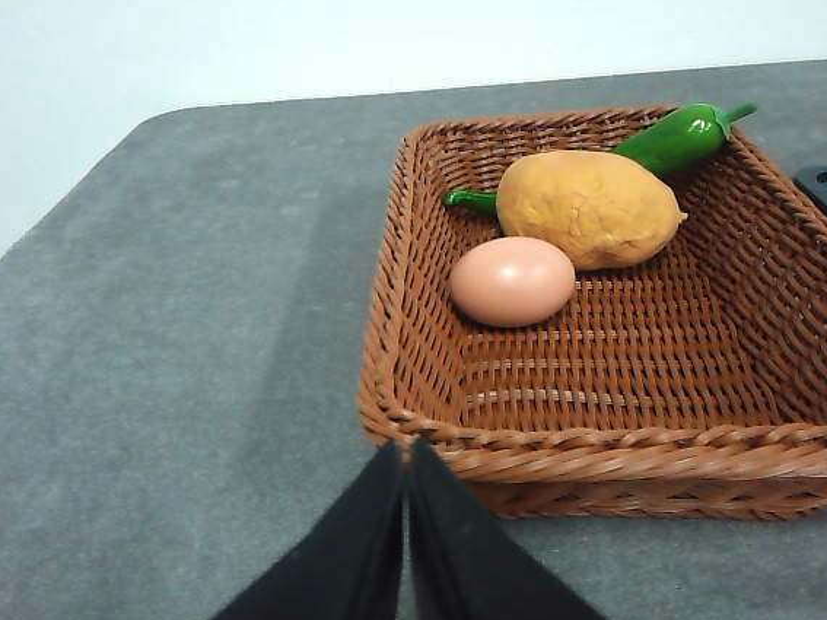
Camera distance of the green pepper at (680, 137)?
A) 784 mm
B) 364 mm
B
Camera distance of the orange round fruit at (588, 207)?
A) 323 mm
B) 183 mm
A
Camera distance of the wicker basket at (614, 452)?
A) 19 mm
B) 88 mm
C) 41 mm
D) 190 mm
D
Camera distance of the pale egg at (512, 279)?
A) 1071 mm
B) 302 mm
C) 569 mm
B
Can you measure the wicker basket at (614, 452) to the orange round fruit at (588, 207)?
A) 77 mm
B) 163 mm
B
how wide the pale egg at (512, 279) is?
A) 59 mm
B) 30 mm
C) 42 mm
A
